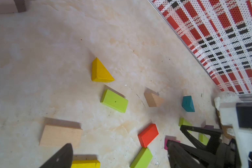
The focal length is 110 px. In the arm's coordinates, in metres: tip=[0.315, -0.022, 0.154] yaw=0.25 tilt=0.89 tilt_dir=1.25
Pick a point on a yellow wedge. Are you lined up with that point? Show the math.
Yellow wedge: pixel (100, 72)
Spot straight below the gripper: (81, 132)
Gap right in the image: about 0.022 m
Gap up in the image: about 0.106 m
Image right, in the arm's axes = (cos(yaw), sin(yaw)) = (cos(0.25), sin(0.25)) = (0.969, 0.247)
Image up, in the arm's axes = (-sin(yaw), cos(yaw)) = (-0.247, 0.969)
Move = gap right * image right + gap up * image up = 0.022 * (0.969, 0.247) + 0.106 * (-0.247, 0.969) = (-0.005, 0.108) m
Goal = tip + move = (0.315, -0.022) + (-0.005, 0.108) = (0.310, 0.086) m
Length of the move = sqrt((-0.005)^2 + 0.108^2) = 0.108 m
Lined up (within 0.02 m)? 0.108 >= 0.02, so no
